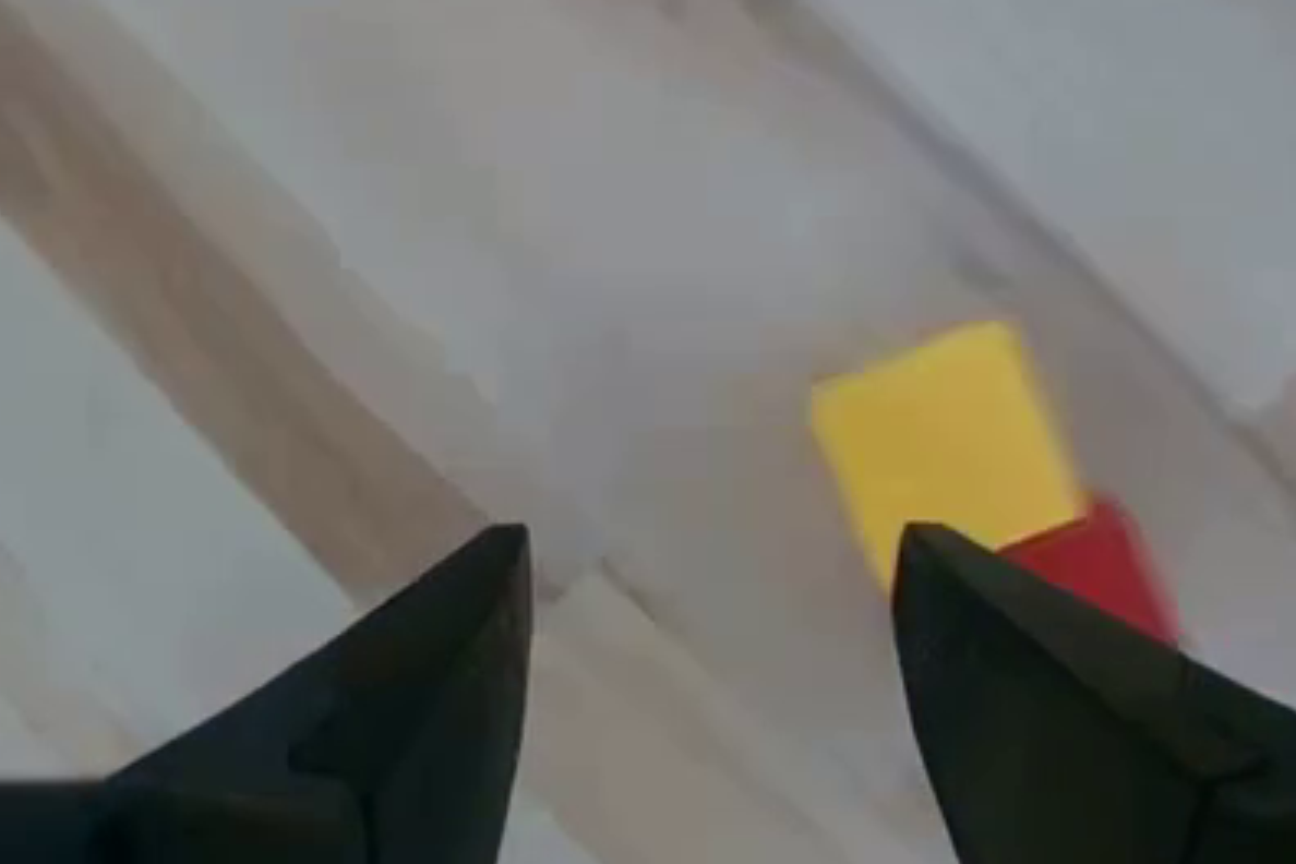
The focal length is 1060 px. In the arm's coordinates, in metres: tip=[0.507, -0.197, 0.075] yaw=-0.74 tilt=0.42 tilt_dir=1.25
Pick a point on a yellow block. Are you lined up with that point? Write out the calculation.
Yellow block: pixel (947, 446)
Spot straight below the gripper: (747, 509)
Offset right in the image ≈ 0.030 m
Offset up in the image ≈ 0.012 m
Image right, in the arm's axes = (cos(yaw), sin(yaw)) = (cos(-0.74), sin(-0.74)) = (0.738, -0.674)
Image up, in the arm's axes = (-sin(yaw), cos(yaw)) = (0.674, 0.738)
Move = offset right × image right + offset up × image up = 0.030 × (0.738, -0.674) + 0.012 × (0.674, 0.738) = (0.030, -0.011) m
New position = tip + move = (0.507, -0.197) + (0.030, -0.011) = (0.537, -0.208) m
Length of the move = √(0.030² + (-0.011)²) = 0.032 m
Lined up (within 0.02 m)? 0.032 ≥ 0.02, so no
